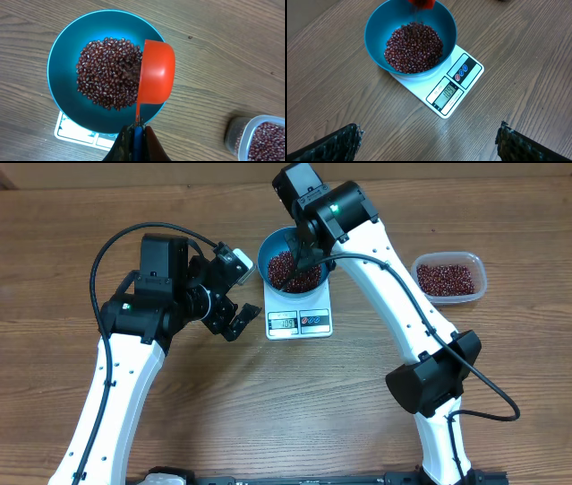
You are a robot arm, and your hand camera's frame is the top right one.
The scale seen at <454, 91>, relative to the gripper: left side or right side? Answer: right
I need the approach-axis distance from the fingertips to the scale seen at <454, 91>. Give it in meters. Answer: 0.201 meters
